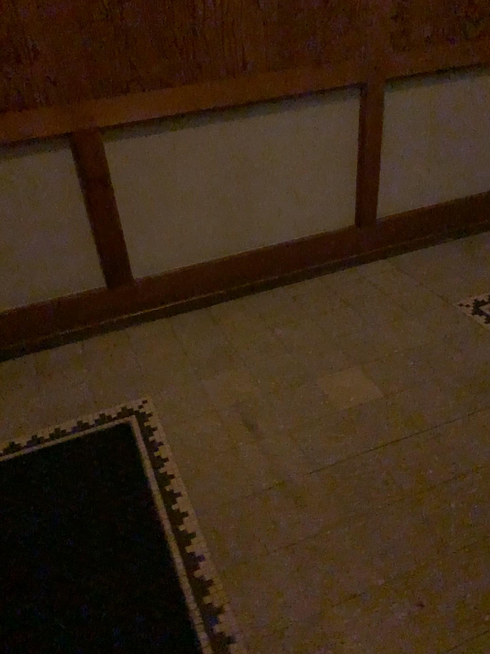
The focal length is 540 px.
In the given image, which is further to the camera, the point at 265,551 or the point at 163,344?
the point at 163,344

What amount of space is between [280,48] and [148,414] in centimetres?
152

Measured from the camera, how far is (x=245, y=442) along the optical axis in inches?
73.2

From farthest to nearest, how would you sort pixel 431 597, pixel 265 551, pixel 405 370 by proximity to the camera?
pixel 405 370, pixel 265 551, pixel 431 597

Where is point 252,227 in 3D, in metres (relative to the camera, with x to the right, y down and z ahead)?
(0.04, -0.44, 2.56)

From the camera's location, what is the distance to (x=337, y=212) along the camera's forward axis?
269 centimetres

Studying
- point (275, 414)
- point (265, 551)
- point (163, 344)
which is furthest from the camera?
point (163, 344)

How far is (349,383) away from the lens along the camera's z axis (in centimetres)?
207

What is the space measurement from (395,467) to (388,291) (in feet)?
3.59

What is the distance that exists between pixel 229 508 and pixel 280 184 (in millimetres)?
1489

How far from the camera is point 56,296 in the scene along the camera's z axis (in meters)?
2.36

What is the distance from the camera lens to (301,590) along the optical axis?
1406mm

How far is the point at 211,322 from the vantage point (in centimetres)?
249

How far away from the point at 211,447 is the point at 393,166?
5.49 feet

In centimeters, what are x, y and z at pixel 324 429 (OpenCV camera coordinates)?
(28, 38, 188)

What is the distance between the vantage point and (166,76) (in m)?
2.06

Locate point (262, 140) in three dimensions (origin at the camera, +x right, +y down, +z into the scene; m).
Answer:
(0.08, -0.78, 2.36)

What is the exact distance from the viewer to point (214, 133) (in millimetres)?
2268

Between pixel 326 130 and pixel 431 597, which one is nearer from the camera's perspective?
pixel 431 597

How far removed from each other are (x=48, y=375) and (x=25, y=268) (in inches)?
17.9

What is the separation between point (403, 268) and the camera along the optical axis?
9.09 feet

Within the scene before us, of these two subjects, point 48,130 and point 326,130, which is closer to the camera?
point 48,130

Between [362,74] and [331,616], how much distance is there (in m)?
2.08
